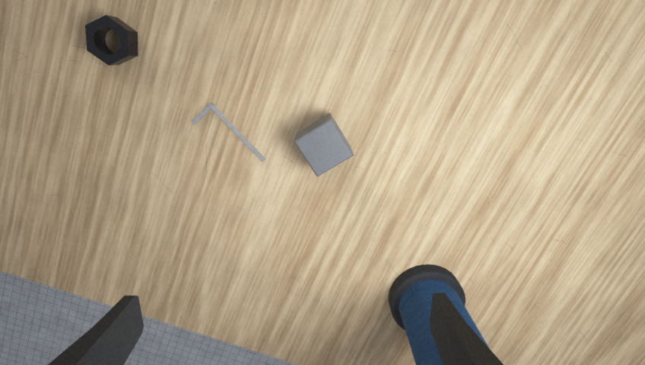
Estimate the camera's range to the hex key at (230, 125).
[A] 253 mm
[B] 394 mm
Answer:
[B] 394 mm
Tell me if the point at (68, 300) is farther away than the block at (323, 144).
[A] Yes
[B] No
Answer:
[A] Yes
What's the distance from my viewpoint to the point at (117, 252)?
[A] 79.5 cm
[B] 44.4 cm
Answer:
[B] 44.4 cm
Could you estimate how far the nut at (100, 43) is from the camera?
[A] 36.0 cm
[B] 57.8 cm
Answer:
[A] 36.0 cm
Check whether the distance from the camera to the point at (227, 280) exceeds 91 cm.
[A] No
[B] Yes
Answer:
[A] No
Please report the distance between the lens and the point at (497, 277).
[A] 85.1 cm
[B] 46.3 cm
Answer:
[B] 46.3 cm
